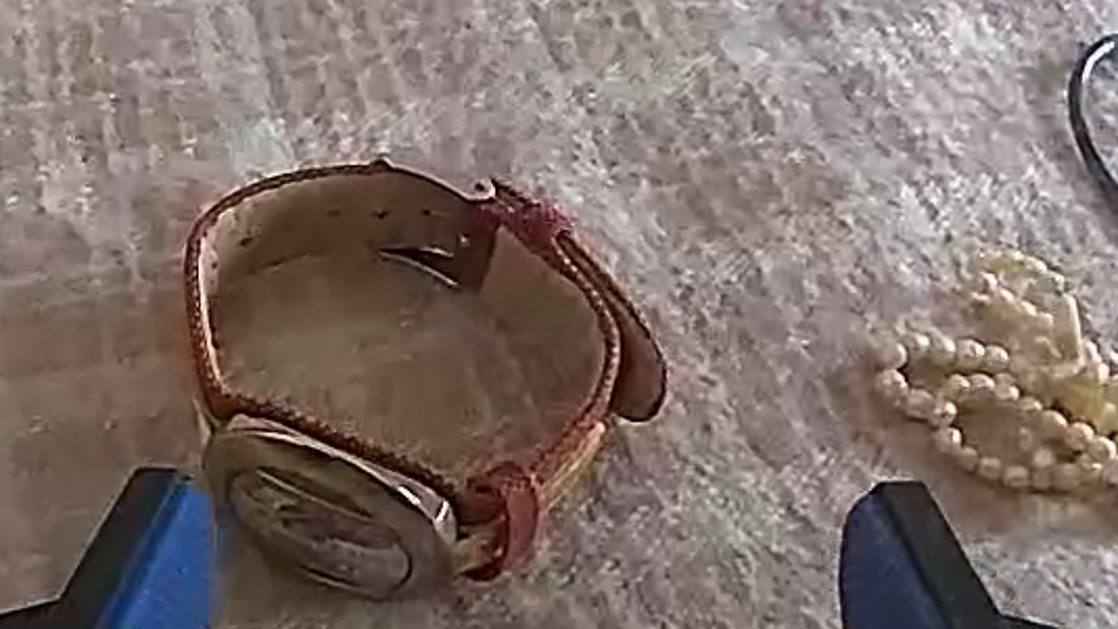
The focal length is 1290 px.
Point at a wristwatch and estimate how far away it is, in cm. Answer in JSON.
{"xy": [343, 508], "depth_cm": 14.6}
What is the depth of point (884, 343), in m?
0.192
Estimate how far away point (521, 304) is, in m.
0.178
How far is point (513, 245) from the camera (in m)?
0.174
